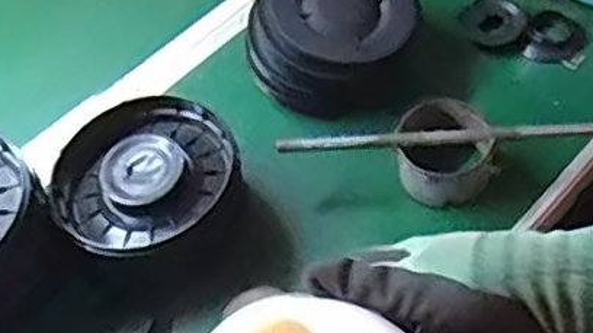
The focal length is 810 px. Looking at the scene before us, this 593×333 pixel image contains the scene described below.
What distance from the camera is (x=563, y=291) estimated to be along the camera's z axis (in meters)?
0.389

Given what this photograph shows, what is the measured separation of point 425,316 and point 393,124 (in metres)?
0.301

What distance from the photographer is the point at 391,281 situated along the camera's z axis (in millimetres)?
429

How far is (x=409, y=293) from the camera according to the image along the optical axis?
42.0cm

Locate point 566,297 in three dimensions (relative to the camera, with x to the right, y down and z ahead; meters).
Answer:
(0.132, 0.064, 0.390)

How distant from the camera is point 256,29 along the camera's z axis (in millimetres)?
710

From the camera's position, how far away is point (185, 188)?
64.6 centimetres

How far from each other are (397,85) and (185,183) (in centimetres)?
25.1

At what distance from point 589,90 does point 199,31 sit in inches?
14.85

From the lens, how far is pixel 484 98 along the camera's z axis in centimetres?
75.5

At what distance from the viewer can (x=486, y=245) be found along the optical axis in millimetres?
417

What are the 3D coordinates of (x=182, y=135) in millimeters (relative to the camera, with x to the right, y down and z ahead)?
(-94, -25, 685)

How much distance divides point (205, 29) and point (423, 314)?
1.510ft

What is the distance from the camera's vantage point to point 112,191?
2.062 feet

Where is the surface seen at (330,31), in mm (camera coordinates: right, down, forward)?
(29, -115, 691)

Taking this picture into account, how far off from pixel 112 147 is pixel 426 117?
266mm

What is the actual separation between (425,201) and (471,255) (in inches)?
10.12

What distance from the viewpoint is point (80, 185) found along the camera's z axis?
2.186ft
